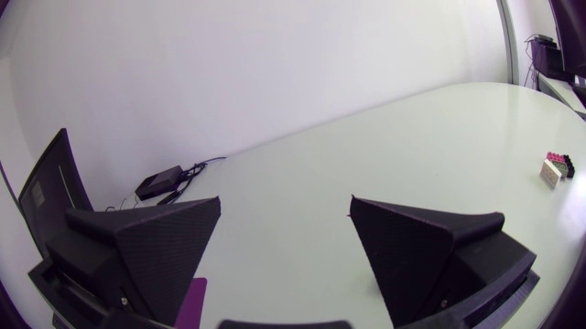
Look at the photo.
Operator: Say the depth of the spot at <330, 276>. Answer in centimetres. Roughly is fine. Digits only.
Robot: 27
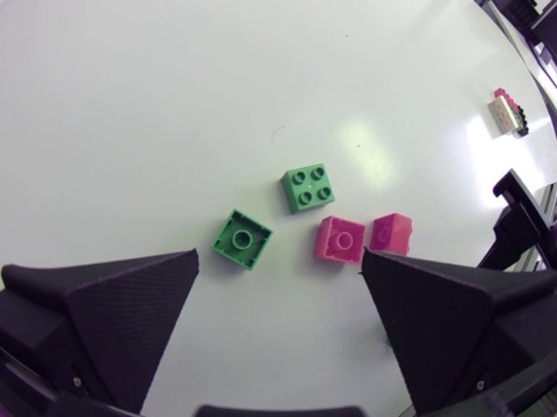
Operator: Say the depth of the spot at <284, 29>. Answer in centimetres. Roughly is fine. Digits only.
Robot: 25
